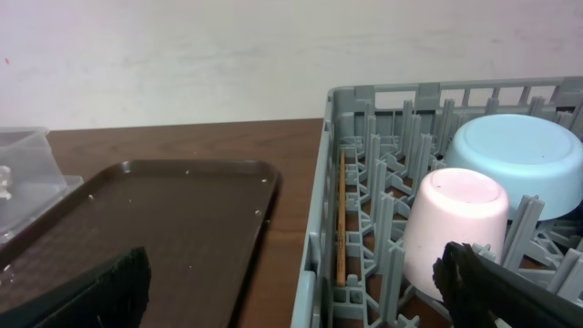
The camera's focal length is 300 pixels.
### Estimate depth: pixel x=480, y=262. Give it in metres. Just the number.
0.079

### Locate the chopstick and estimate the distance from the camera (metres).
x=342, y=214, 0.330 m

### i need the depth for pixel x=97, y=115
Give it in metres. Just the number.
0.681

